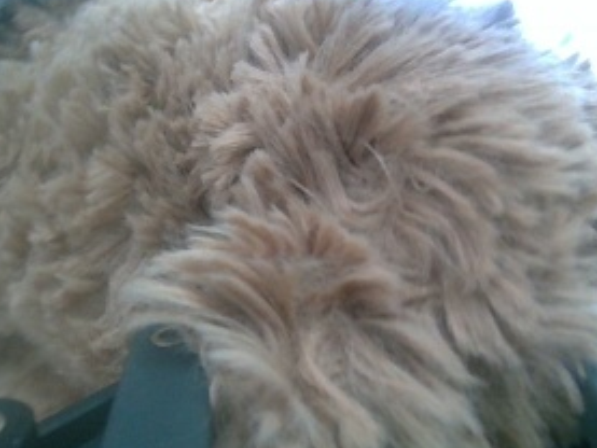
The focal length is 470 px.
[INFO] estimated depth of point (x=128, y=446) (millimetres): 52
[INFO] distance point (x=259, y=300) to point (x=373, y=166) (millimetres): 29
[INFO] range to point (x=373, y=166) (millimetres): 78
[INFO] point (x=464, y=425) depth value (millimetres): 66
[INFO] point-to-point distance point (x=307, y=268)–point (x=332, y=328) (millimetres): 10
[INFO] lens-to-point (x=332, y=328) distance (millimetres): 71
